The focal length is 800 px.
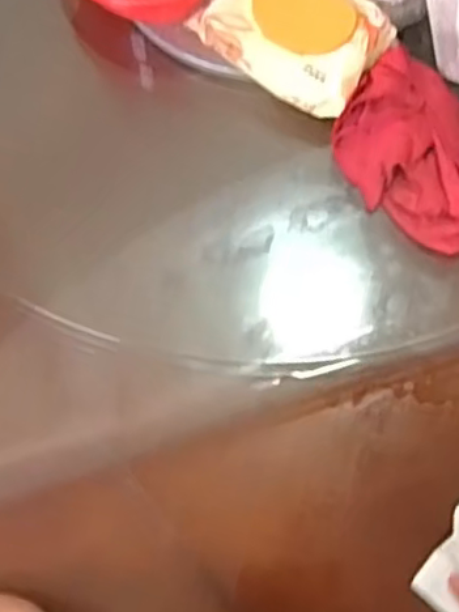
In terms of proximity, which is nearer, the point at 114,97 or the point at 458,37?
the point at 458,37

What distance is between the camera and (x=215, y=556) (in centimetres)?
64.7

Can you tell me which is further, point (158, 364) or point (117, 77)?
point (117, 77)

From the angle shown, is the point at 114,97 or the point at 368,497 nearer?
the point at 368,497

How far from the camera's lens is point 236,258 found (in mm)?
666

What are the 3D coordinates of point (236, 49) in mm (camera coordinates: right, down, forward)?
(5, -219, 661)

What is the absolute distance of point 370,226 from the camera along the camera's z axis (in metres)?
0.683

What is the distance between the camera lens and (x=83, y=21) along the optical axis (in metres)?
0.831

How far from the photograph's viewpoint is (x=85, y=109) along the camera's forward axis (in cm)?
83.5

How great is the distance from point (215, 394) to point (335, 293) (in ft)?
0.429

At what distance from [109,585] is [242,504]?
0.117m

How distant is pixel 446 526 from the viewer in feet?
2.087

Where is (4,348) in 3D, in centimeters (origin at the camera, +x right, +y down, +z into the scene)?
(-17.7, 3.2, 65.0)

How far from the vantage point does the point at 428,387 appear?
66.4cm

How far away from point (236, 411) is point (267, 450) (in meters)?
0.041

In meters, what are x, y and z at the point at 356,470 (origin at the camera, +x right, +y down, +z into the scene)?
(0.104, 0.132, 0.659)

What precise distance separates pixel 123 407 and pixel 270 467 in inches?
5.03

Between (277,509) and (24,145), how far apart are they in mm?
432

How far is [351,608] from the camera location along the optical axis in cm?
63.8

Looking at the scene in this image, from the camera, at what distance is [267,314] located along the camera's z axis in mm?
668

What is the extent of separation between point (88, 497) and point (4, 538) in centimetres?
6.7
